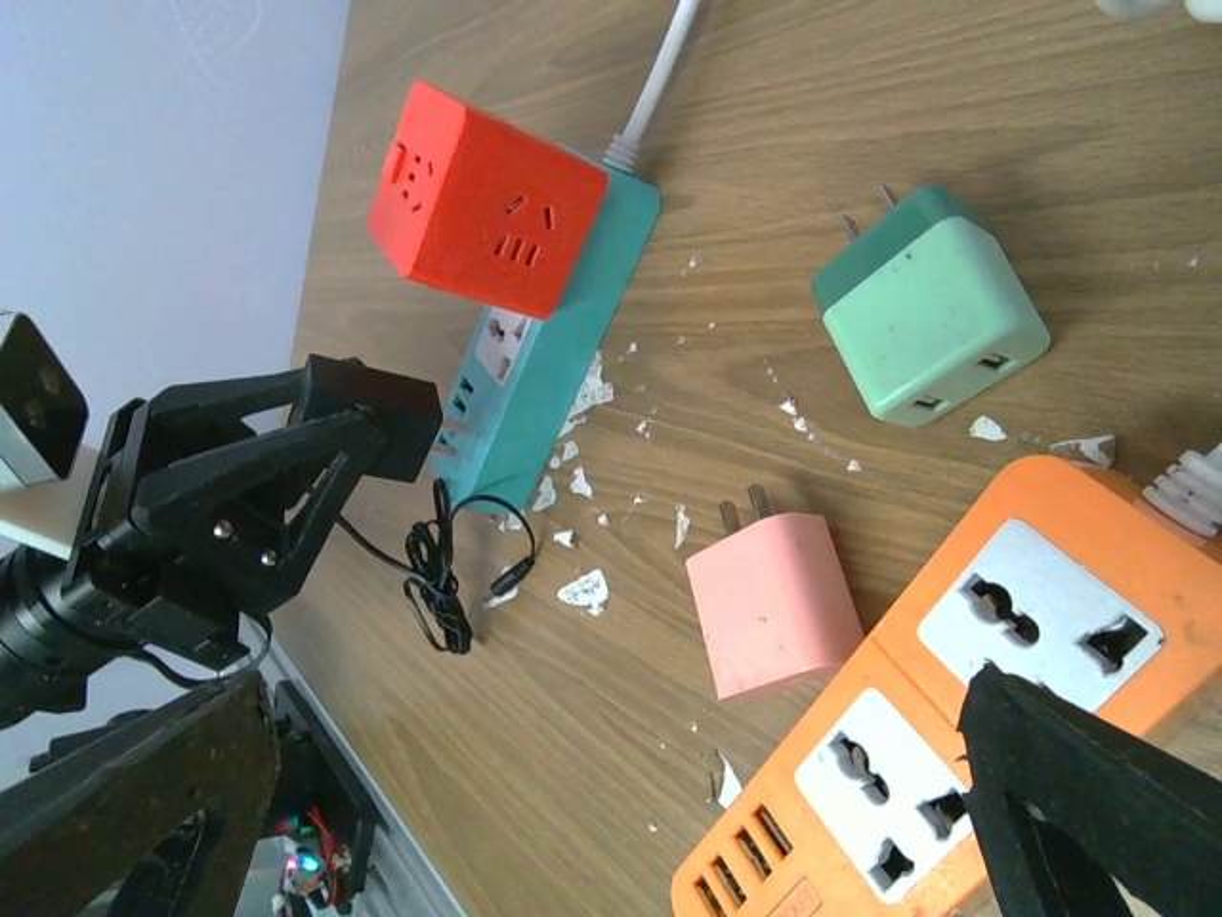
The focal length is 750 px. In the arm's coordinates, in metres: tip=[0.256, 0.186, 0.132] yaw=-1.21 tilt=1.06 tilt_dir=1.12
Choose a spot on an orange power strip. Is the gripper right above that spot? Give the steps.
Orange power strip: pixel (1062, 581)
Where the gripper would land: (1030, 675)
Gap right in the image ~ 0.021 m
Gap up in the image ~ 0.019 m
Image right, in the arm's axes = (cos(yaw), sin(yaw)) = (cos(-1.21), sin(-1.21)) = (0.353, -0.936)
Image up, in the arm's axes = (-sin(yaw), cos(yaw)) = (0.936, 0.353)
Move = gap right * image right + gap up * image up = 0.021 * (0.353, -0.936) + 0.019 * (0.936, 0.353) = (0.025, -0.013) m
Target = tip + move = (0.256, 0.186) + (0.025, -0.013) = (0.281, 0.173) m
Distance to move = sqrt(0.025**2 + (-0.013)**2) = 0.028 m
Lined up (within 0.02 m)? 0.028 >= 0.02, so no
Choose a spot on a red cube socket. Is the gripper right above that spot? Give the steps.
Red cube socket: pixel (482, 214)
Where the gripper would land: (1030, 675)
Gap right in the image ~ -0.123 m
Gap up in the image ~ 0.147 m
Image right, in the arm's axes = (cos(yaw), sin(yaw)) = (cos(-1.21), sin(-1.21)) = (0.353, -0.936)
Image up, in the arm's axes = (-sin(yaw), cos(yaw)) = (0.936, 0.353)
Move = gap right * image right + gap up * image up = -0.123 * (0.353, -0.936) + 0.147 * (0.936, 0.353) = (0.094, 0.167) m
Target = tip + move = (0.256, 0.186) + (0.094, 0.167) = (0.350, 0.353) m
Distance to move = sqrt(0.094**2 + 0.167**2) = 0.192 m
Lined up (within 0.02 m)? 0.192 >= 0.02, so no
